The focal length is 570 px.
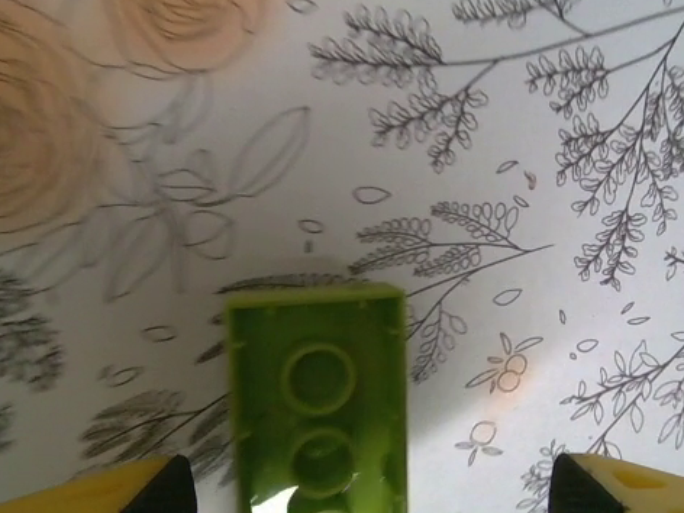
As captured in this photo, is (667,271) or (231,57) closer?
(231,57)

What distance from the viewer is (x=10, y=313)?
0.329 ft

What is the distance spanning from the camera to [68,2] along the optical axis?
9.7cm

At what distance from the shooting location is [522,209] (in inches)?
4.63

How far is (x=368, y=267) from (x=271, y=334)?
0.98 inches

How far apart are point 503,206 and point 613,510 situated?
0.064 m

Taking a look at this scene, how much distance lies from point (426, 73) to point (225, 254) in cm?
5.2

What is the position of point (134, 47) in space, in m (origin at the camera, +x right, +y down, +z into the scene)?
(-0.036, -0.036, 0.100)

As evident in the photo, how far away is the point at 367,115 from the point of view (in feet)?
0.357

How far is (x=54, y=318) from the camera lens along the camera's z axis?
102mm

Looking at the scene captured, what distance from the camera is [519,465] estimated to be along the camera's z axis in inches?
4.90

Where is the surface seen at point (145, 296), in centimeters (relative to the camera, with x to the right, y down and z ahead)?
(-3.6, 0.7, 10.5)

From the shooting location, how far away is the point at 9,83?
3.79 inches

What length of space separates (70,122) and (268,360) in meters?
0.053

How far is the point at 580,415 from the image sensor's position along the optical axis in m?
0.126

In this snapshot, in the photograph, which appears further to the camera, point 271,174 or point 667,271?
point 667,271

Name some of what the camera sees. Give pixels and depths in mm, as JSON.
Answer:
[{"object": "lime brick", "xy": [319, 455], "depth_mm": 104}]
